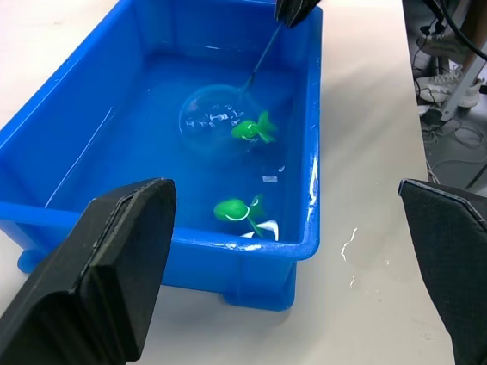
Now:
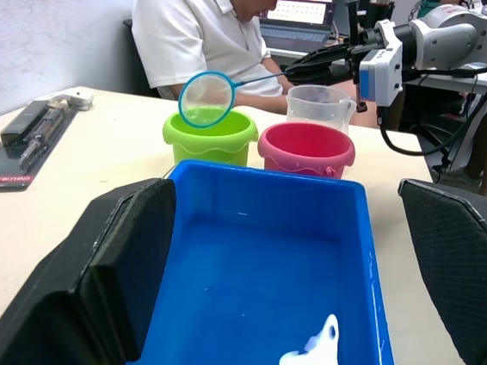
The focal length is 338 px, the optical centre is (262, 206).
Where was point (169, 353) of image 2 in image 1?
[132, 162]
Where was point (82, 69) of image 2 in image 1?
out of view
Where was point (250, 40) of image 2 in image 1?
out of view
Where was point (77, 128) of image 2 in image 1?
out of view
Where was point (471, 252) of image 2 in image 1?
on the gripper
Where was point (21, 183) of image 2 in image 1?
out of view
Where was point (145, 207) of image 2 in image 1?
on the gripper
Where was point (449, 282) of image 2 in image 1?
on the gripper
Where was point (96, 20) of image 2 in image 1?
out of view
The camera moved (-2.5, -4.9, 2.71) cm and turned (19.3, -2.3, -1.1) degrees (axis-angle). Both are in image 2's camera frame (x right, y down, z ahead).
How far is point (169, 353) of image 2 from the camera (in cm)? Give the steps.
Match in image 1: (132, 162)
Lens distortion: small
Corrected for the turn = (132, 162) rotated by (-19.3, 2.3, 1.1) degrees = (146, 275)
Disparity in y = 275 - 353 = -78 px
Pixels from centre = 275 - 206 = 69 px
Depth = (focal length × move down - pixels from centre × move ahead) / disparity = (338 × (-4.9) - 69 × 2.71) / (-78) = (-1656.2 - 186.99) / (-78) = -1843.19 / (-78) = 23.6 cm
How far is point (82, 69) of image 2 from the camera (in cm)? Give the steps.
Match in image 1: out of view, so can't triangulate
Depth ≈ 76.4 cm
